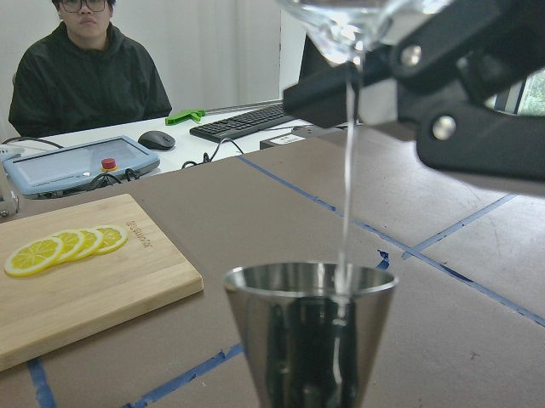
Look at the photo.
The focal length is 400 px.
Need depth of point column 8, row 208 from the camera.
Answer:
52.7 cm
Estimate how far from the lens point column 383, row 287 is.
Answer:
12.6 cm
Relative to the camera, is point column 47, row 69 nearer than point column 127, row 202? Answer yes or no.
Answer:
no
